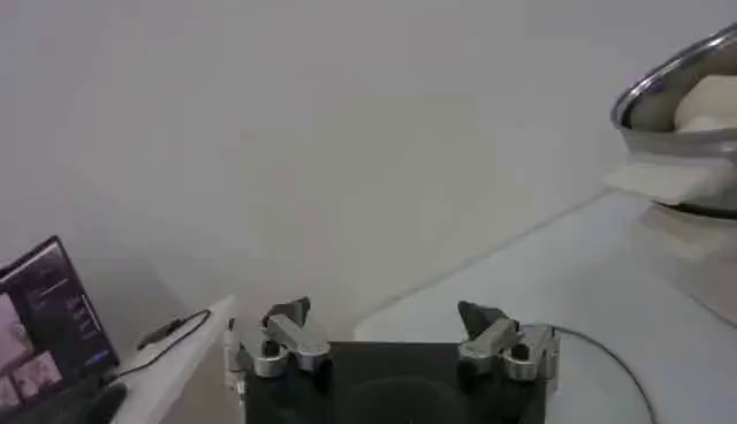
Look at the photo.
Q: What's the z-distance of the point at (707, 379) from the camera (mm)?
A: 338 millimetres
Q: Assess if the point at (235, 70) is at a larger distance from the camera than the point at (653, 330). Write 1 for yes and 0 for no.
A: 1
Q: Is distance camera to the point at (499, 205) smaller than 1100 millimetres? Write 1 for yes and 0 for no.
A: 1
